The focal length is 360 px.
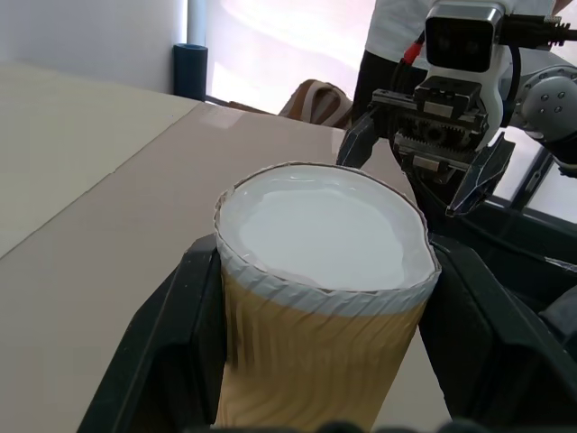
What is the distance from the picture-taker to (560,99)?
285 millimetres

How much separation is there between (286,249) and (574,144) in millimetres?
359

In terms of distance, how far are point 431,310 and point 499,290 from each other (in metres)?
0.016

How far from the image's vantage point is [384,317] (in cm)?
6.8

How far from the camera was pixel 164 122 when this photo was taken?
1.913 feet

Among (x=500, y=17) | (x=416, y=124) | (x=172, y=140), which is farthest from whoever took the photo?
(x=172, y=140)

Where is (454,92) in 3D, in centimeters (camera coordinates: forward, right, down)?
(22.1, 10.5, -8.0)

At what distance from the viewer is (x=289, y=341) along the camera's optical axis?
6.9 cm

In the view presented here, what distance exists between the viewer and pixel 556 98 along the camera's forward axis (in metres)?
0.285

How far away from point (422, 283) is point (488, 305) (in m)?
0.012

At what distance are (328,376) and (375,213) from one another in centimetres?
4.1

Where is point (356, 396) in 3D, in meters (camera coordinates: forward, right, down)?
(0.078, 0.015, 0.040)

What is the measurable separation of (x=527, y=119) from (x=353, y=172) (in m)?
0.284

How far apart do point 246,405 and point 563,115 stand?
344 millimetres

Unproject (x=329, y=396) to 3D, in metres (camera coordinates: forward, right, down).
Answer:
(0.076, 0.009, 0.038)

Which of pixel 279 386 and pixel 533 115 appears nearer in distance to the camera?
pixel 279 386

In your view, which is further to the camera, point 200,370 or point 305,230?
point 305,230

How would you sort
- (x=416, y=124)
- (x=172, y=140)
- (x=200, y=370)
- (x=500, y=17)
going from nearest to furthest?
1. (x=200, y=370)
2. (x=500, y=17)
3. (x=416, y=124)
4. (x=172, y=140)

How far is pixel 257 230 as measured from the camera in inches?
3.13

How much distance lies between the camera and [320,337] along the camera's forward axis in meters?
0.068

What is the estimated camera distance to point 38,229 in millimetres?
320

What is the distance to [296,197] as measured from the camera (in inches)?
3.75

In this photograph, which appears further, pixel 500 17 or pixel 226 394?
pixel 500 17
